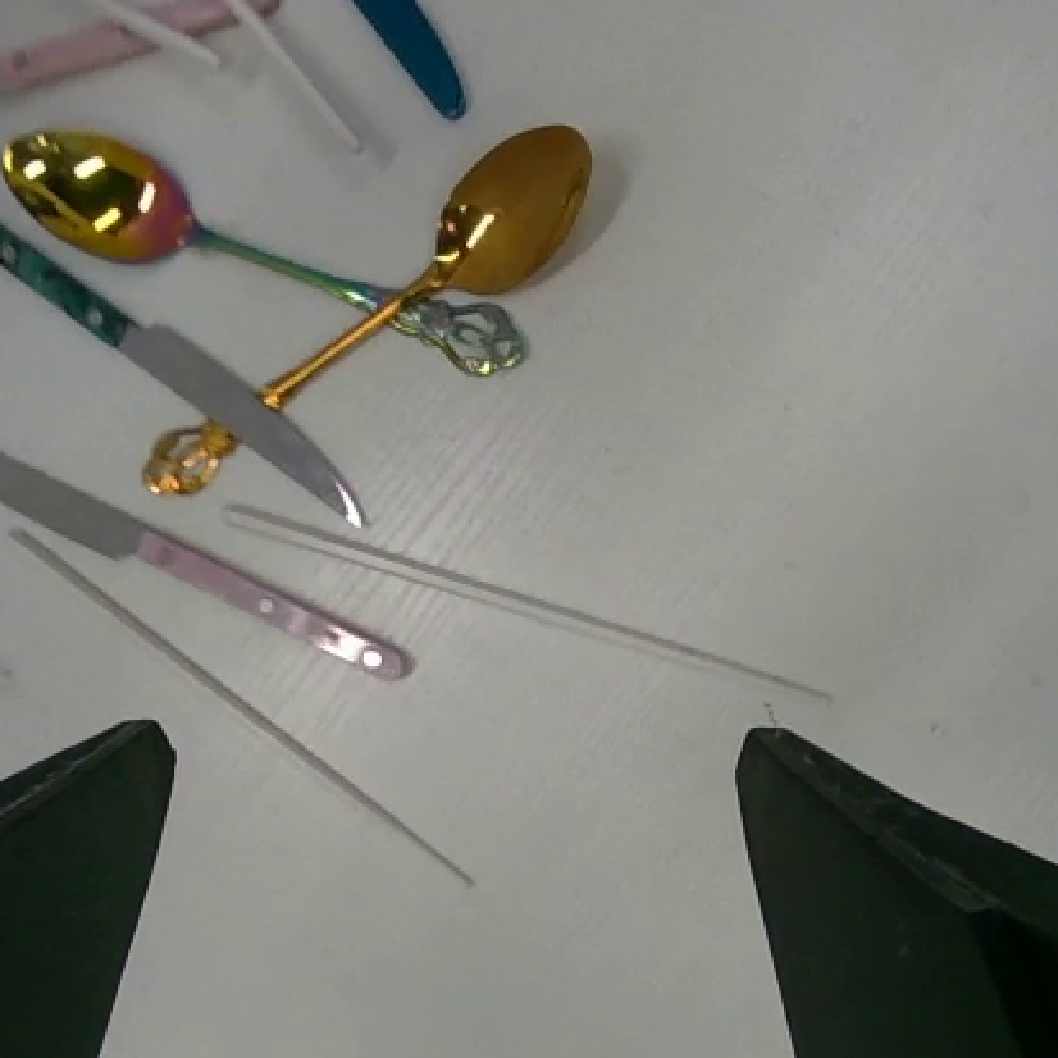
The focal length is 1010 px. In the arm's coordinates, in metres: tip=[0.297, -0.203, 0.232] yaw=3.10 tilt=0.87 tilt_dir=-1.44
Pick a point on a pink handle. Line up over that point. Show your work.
Pink handle: pixel (101, 44)
Going straight down, the gripper lands at: (591, 660)
Error right in the image ~ -0.185 m
Error up in the image ~ 0.232 m
Image right, in the arm's axes = (cos(yaw), sin(yaw)) = (cos(3.10), sin(3.10)) = (-0.999, 0.042)
Image up, in the arm's axes = (-sin(yaw), cos(yaw)) = (-0.042, -0.999)
Move = error right * image right + error up * image up = -0.185 * (-0.999, 0.042) + 0.232 * (-0.042, -0.999) = (0.175, -0.240) m
Target = tip + move = (0.297, -0.203) + (0.175, -0.240) = (0.472, -0.443) m
Length of the move = sqrt(0.175**2 + (-0.240)**2) = 0.297 m
Lined up before moving (within 0.02 m)? 0.297 >= 0.02, so no
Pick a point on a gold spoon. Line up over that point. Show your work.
Gold spoon: pixel (511, 211)
Going straight down, the gripper lands at: (591, 660)
Error right in the image ~ -0.025 m
Error up in the image ~ 0.152 m
Image right, in the arm's axes = (cos(yaw), sin(yaw)) = (cos(3.10), sin(3.10)) = (-0.999, 0.042)
Image up, in the arm's axes = (-sin(yaw), cos(yaw)) = (-0.042, -0.999)
Move = error right * image right + error up * image up = -0.025 * (-0.999, 0.042) + 0.152 * (-0.042, -0.999) = (0.019, -0.153) m
Target = tip + move = (0.297, -0.203) + (0.019, -0.153) = (0.316, -0.356) m
Length of the move = sqrt(0.019**2 + (-0.153)**2) = 0.154 m
Lined up before moving (within 0.02 m)? 0.154 >= 0.02, so no
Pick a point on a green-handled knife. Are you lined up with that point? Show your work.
Green-handled knife: pixel (165, 352)
Going straight down, the gripper lands at: (591, 660)
Error right in the image ~ -0.163 m
Error up in the image ~ 0.116 m
Image right, in the arm's axes = (cos(yaw), sin(yaw)) = (cos(3.10), sin(3.10)) = (-0.999, 0.042)
Image up, in the arm's axes = (-sin(yaw), cos(yaw)) = (-0.042, -0.999)
Move = error right * image right + error up * image up = -0.163 * (-0.999, 0.042) + 0.116 * (-0.042, -0.999) = (0.158, -0.123) m
Target = tip + move = (0.297, -0.203) + (0.158, -0.123) = (0.455, -0.326) m
Length of the move = sqrt(0.158**2 + (-0.123)**2) = 0.200 m
Lined up (within 0.02 m)? 0.200 >= 0.02, so no
